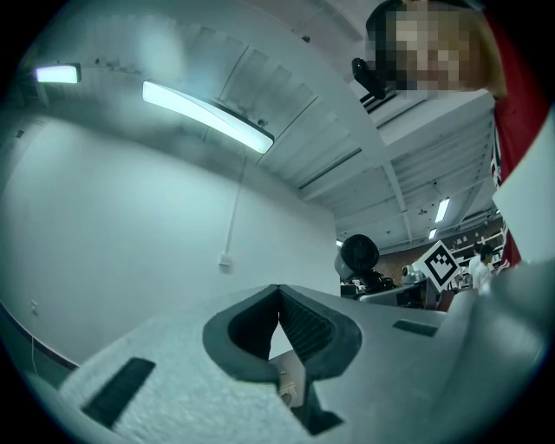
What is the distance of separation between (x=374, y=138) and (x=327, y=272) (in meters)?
1.98

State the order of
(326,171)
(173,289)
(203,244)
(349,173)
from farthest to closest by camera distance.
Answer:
(326,171) → (349,173) → (203,244) → (173,289)

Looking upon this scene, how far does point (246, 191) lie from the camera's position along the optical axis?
61.31 inches

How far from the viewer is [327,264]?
2080 mm

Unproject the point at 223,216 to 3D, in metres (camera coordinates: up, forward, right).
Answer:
(0.050, 1.271, -0.564)

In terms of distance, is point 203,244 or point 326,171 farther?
point 326,171

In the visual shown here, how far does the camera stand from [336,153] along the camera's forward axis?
1559 mm

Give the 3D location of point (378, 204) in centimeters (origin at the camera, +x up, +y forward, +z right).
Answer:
(37.6, 245.4, 219.4)

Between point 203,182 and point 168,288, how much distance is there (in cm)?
104.6

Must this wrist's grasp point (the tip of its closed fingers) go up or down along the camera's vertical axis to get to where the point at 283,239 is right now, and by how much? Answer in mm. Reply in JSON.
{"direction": "down", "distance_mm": 185}

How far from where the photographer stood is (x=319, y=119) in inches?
45.57

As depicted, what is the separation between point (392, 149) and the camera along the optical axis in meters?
1.07

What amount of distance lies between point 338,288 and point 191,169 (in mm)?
2811

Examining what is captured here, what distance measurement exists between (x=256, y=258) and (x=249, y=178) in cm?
102.9

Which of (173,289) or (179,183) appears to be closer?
(173,289)

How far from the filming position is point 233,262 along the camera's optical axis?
1181 millimetres

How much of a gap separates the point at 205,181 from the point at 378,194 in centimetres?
293.7

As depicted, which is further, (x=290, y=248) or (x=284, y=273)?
(x=290, y=248)

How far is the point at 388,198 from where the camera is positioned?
2251 mm

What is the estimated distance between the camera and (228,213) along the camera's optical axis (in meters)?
1.32

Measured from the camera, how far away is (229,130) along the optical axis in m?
0.95

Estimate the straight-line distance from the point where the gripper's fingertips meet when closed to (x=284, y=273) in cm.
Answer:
149.1

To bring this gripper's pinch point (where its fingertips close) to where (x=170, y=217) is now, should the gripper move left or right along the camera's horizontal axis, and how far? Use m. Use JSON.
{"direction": "left", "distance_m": 0.950}

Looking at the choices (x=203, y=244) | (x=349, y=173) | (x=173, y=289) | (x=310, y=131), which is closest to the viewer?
(x=173, y=289)

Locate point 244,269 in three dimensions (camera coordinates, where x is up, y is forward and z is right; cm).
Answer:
(-47.5, 122.5, -33.3)

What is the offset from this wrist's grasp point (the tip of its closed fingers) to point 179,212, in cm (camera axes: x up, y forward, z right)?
(12.9, 89.7, -90.2)

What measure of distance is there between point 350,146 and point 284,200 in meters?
1.18
